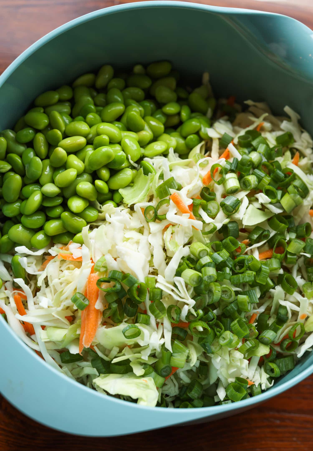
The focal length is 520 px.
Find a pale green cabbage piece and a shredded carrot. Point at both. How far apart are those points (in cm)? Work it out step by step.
Pale green cabbage piece: pixel (129, 387), depth ≈ 28.2 cm
Shredded carrot: pixel (91, 311), depth ≈ 29.1 cm
Difference in the image plane ≈ 4.5 cm
Depth difference = 29.1 - 28.2 = 0.9 cm
Distance = sqrt(difference in the image plane^2 + depth difference^2) = sqrt(4.5^2 + 0.9^2) = 4.6 cm
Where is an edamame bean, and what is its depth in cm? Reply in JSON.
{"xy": [72, 144], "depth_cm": 31.4}
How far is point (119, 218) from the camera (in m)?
0.30
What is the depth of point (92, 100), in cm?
33.6
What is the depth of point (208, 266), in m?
0.30
